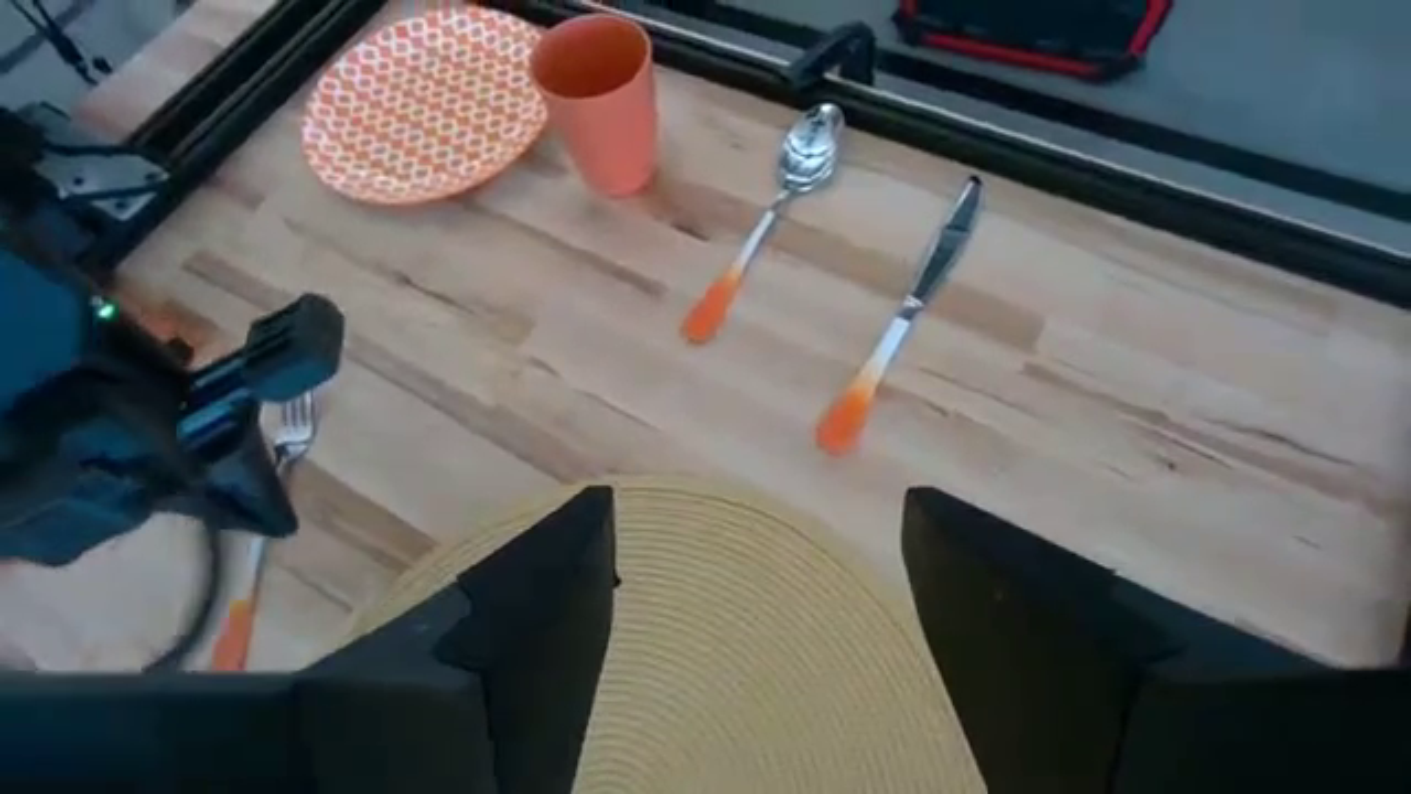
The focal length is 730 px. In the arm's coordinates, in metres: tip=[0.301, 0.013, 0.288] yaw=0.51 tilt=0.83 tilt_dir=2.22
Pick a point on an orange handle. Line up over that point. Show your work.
Orange handle: pixel (845, 417)
Where the gripper would land: (808, 688)
Error right in the image ≈ 0.031 m
Error up in the image ≈ 0.153 m
Image right, in the arm's axes = (cos(yaw), sin(yaw)) = (cos(0.51), sin(0.51)) = (0.873, 0.488)
Image up, in the arm's axes = (-sin(yaw), cos(yaw)) = (-0.488, 0.873)
Move = error right × image right + error up × image up = 0.031 × (0.873, 0.488) + 0.153 × (-0.488, 0.873) = (-0.048, 0.149) m
New position = tip + move = (0.301, 0.013) + (-0.048, 0.149) = (0.253, 0.162) m
Distance to move = √((-0.048)² + 0.149²) = 0.157 m
Lined up already (within 0.02 m)? 0.157 ≥ 0.02, so no
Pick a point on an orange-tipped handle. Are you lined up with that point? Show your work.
Orange-tipped handle: pixel (702, 323)
Where the gripper would land: (808, 688)
Error right in the image ≈ -0.057 m
Error up in the image ≈ 0.226 m
Image right, in the arm's axes = (cos(yaw), sin(yaw)) = (cos(0.51), sin(0.51)) = (0.873, 0.488)
Image up, in the arm's axes = (-sin(yaw), cos(yaw)) = (-0.488, 0.873)
Move = error right × image right + error up × image up = -0.057 × (0.873, 0.488) + 0.226 × (-0.488, 0.873) = (-0.160, 0.169) m
New position = tip + move = (0.301, 0.013) + (-0.160, 0.169) = (0.141, 0.182) m
Distance to move = √((-0.160)² + 0.169²) = 0.233 m
Lined up (within 0.02 m)? 0.233 ≥ 0.02, so no
